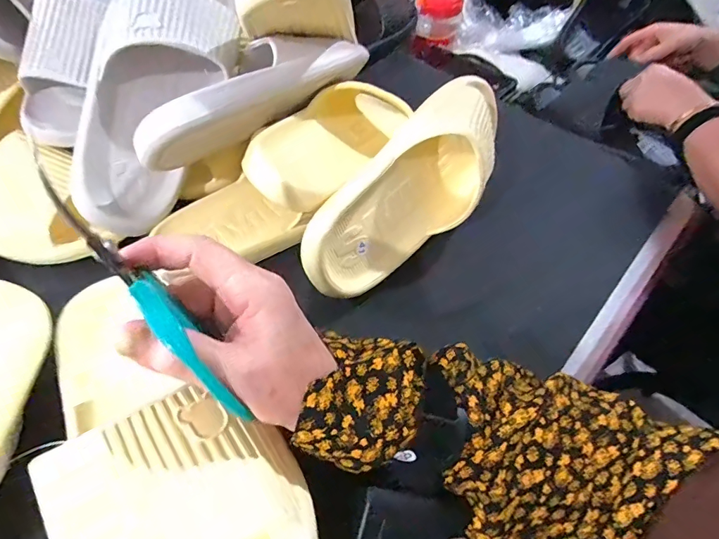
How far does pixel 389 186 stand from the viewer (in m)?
0.373

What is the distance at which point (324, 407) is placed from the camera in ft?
0.721

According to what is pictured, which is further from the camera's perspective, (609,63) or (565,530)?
(609,63)

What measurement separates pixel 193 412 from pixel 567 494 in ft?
0.702

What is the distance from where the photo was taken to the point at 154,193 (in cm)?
39.3

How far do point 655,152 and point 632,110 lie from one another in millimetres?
75

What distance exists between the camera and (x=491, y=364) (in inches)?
11.02

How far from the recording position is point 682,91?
0.619 meters

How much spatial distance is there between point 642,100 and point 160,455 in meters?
0.759

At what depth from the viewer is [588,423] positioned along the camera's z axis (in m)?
0.266

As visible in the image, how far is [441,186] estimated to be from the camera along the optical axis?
0.428m

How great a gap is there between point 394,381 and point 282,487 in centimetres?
7.7

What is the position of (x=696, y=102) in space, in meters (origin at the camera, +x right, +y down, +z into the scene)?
(0.462, -0.230, 0.607)

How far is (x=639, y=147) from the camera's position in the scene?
700mm

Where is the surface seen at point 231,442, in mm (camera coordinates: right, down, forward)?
(-63, 85, 218)

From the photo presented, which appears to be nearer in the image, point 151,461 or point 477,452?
point 151,461

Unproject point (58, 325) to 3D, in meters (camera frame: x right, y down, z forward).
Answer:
(-0.194, 0.036, 0.286)

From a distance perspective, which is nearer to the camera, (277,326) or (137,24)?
(277,326)

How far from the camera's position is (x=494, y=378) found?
0.901 feet

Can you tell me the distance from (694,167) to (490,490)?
547 millimetres

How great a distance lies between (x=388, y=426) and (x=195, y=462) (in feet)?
0.307

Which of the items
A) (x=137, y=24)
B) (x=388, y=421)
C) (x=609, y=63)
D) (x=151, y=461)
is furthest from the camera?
(x=609, y=63)

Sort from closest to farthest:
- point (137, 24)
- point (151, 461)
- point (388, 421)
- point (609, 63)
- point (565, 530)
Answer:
point (151, 461)
point (388, 421)
point (565, 530)
point (137, 24)
point (609, 63)
